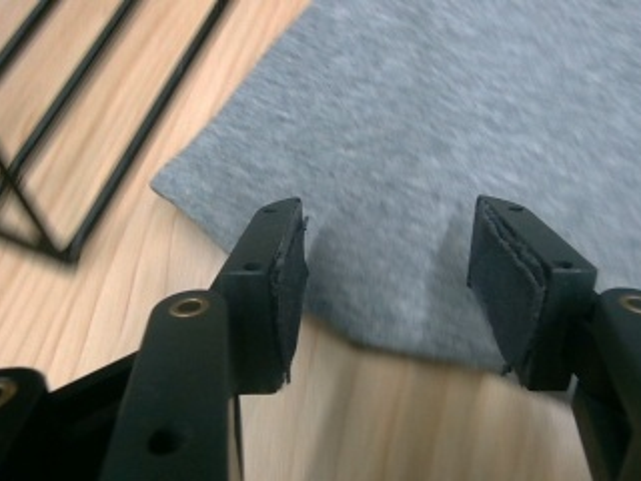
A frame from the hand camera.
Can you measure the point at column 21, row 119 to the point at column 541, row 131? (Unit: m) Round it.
distance from the point at column 21, row 119 to the point at column 541, row 131 is roughly 0.16 m
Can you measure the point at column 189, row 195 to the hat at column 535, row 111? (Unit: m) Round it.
distance from the point at column 189, row 195 to the hat at column 535, row 111 is roughly 0.10 m
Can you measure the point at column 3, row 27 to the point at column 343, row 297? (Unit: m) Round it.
distance from the point at column 3, row 27 to the point at column 343, row 297 is roughly 0.16 m
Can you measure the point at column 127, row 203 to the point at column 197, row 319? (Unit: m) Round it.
distance from the point at column 127, row 203 to the point at column 197, row 319 is roughly 0.08 m
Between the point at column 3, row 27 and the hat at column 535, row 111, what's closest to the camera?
Of the point at column 3, row 27 and the hat at column 535, row 111, the camera is closer to the hat at column 535, row 111.
